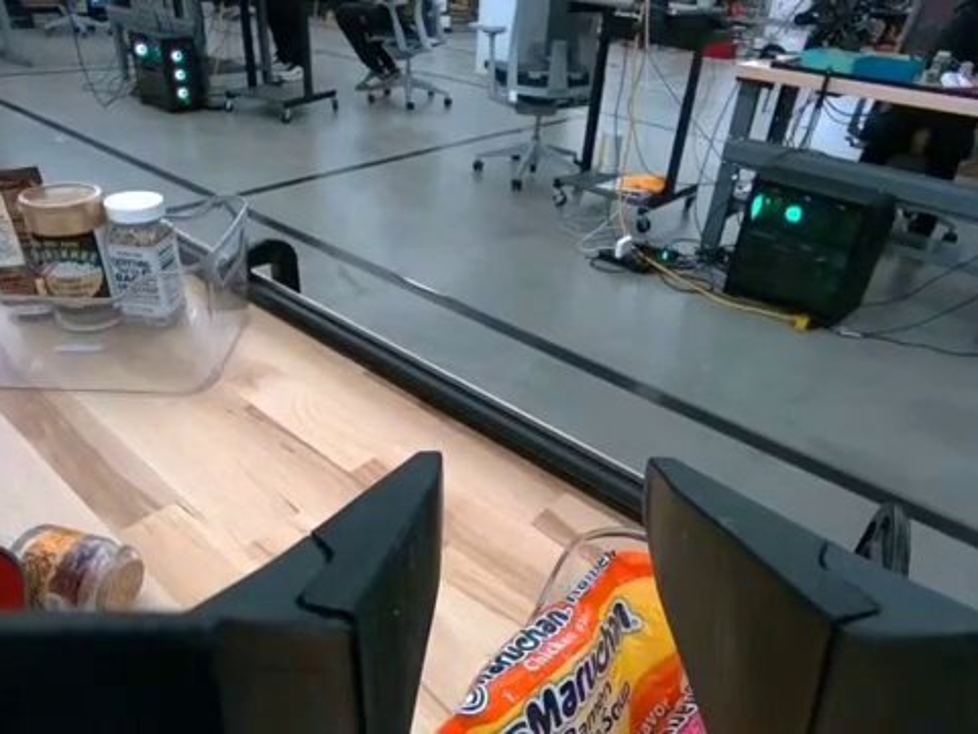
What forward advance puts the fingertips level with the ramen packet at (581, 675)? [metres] 0.085
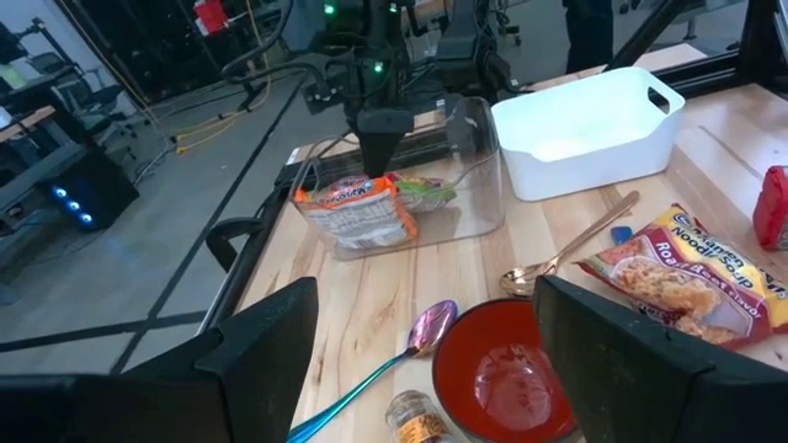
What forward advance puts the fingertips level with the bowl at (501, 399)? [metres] 0.137
